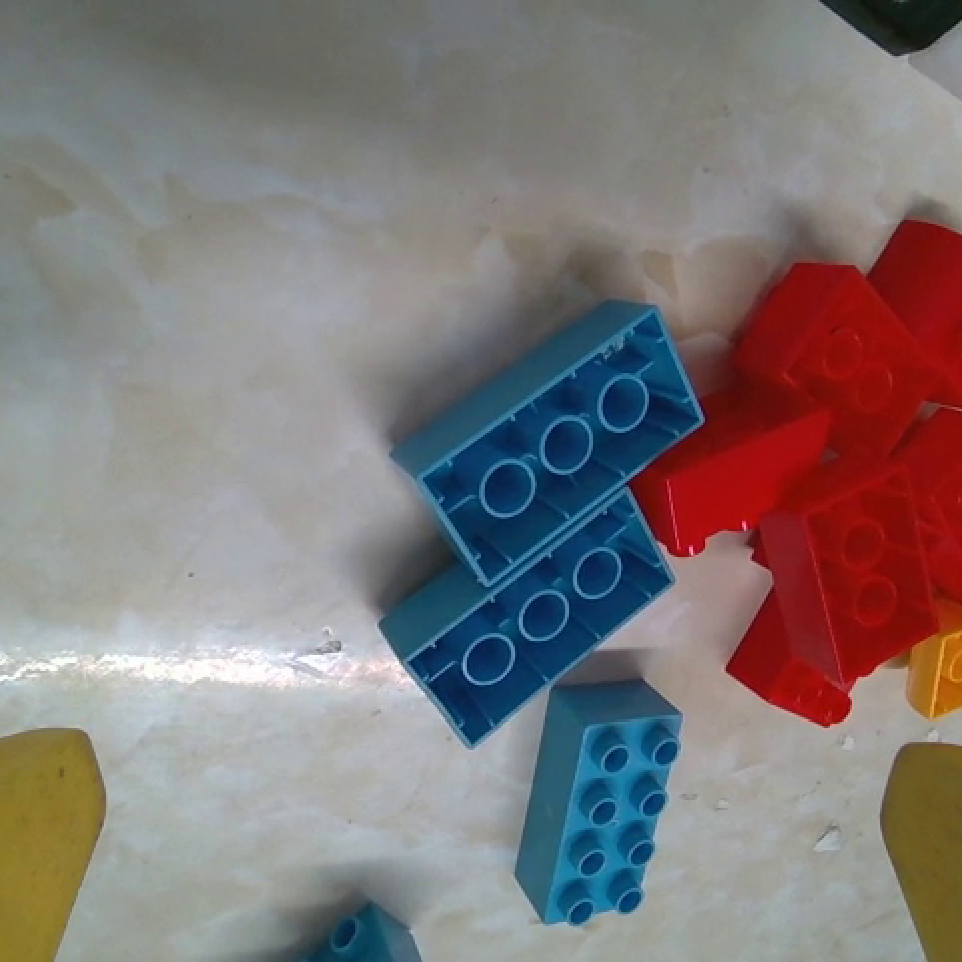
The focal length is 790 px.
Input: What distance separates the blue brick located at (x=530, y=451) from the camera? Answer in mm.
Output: Around 170 mm.
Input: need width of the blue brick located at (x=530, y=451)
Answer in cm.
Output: Looks like 3.6 cm.
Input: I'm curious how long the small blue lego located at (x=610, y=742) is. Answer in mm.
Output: It's 67 mm long.
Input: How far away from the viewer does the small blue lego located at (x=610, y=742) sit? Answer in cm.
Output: Depth: 20.1 cm.
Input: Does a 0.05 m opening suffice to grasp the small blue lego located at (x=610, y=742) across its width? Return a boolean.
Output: True
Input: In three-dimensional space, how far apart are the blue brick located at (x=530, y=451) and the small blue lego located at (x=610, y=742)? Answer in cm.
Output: Around 8.2 cm, point to point.
